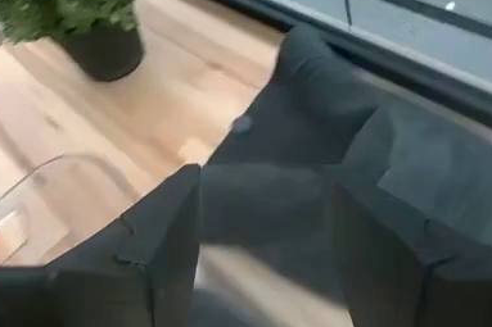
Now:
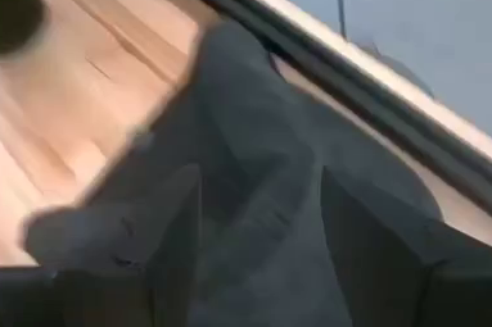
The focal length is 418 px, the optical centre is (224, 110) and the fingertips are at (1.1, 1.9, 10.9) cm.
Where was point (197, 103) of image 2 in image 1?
[283, 87]
